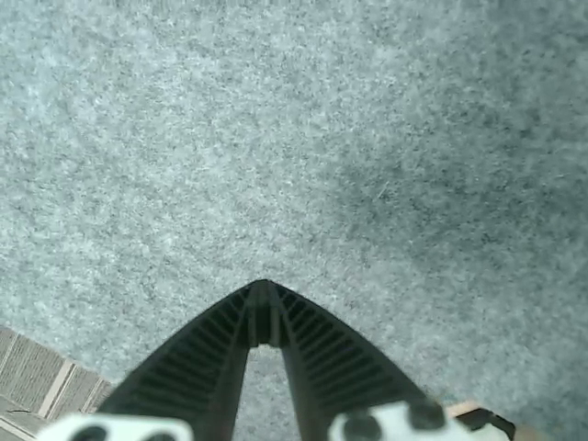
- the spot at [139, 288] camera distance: 7.4 inches
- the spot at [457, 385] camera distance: 7.2 inches
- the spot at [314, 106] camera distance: 6.3 inches
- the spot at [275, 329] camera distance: 4.5 inches
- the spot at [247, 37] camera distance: 6.1 inches
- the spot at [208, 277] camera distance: 7.2 inches
